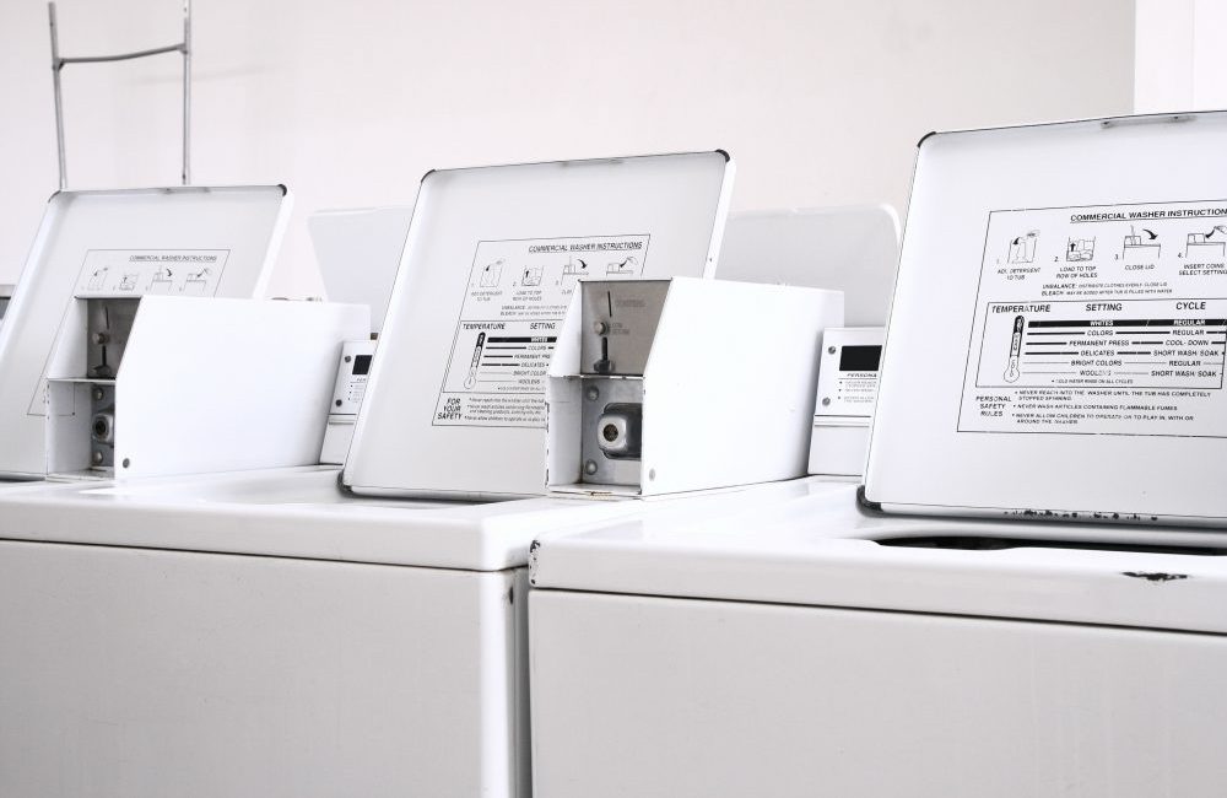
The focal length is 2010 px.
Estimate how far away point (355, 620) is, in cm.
164.5
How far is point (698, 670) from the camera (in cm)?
153.6
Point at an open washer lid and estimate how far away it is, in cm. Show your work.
Position in the image: (512, 307)
Endpoints: (350, 488), (703, 152)
Span in the image = √((703 - 350)² + (488 - 152)²) = 487 px
Real span ≈ 51.0 cm
Distance from the camera = focal length · real span / span in the image = 2010 · 51.0 / 487 = 210.5 cm
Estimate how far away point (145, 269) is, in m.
2.353
